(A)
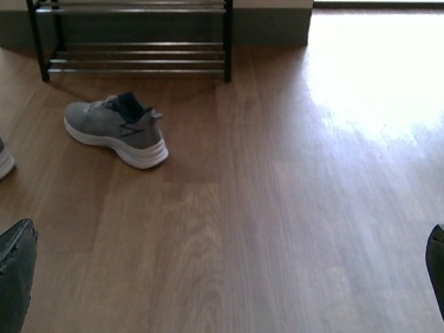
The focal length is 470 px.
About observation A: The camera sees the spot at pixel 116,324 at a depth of 661 mm.
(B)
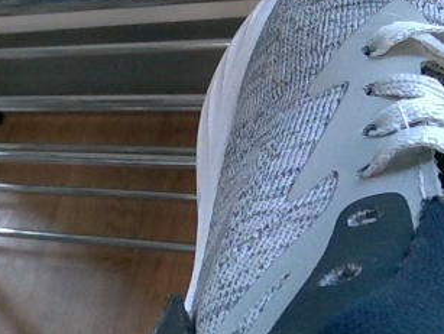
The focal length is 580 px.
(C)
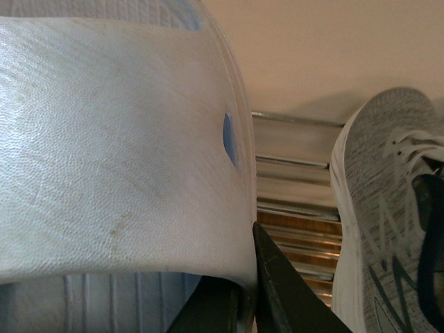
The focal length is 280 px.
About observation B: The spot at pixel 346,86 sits 112 mm from the camera.
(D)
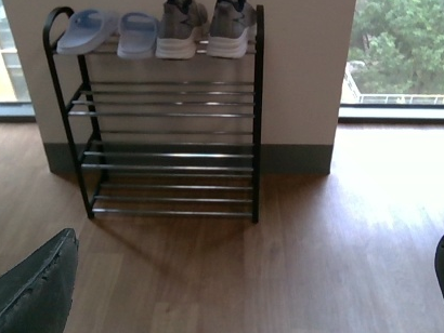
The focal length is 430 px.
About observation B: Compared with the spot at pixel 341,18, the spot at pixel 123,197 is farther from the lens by 561 mm.
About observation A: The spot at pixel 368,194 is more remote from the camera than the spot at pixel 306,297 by 182 mm.
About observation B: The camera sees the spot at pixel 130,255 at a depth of 664 mm.
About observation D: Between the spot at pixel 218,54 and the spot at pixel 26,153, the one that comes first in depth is the spot at pixel 218,54.
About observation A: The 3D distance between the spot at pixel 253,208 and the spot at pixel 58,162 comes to 405 mm.
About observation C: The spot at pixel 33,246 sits 52 mm from the camera.
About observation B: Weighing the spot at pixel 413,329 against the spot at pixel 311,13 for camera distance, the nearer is the spot at pixel 413,329.
